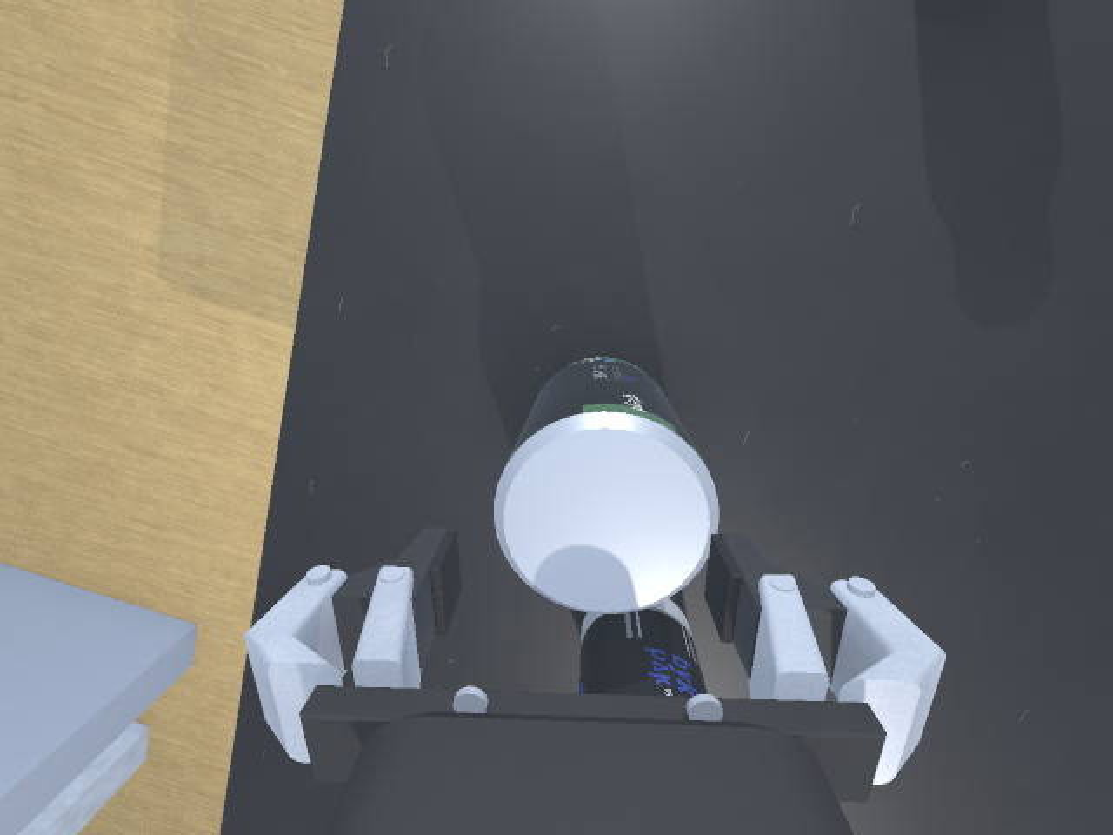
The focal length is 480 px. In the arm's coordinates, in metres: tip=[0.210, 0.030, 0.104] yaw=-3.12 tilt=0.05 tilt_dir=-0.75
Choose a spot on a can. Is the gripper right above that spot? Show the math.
Can: at (606, 493)
Spot straight below the gripper: (584, 500)
Gap right in the picture ≈ 0.006 m
Gap up in the picture ≈ 0.003 m
Picture right, in the arm's axes = (cos(yaw), sin(yaw)) = (cos(-3.12), sin(-3.12)) = (-1.000, -0.022)
Picture up, in the arm's axes = (-sin(yaw), cos(yaw)) = (0.022, -1.000)
Move = gap right × picture right + gap up × picture up = 0.006 × (-1.000, -0.022) + 0.003 × (0.022, -1.000) = (-0.006, -0.003) m
Target = tip + move = (0.210, 0.030) + (-0.006, -0.003) = (0.204, 0.027) m
Length of the move = √((-0.006)² + (-0.003)²) = 0.007 m
Lined up (within 0.02 m)? 0.007 < 0.02, so yes
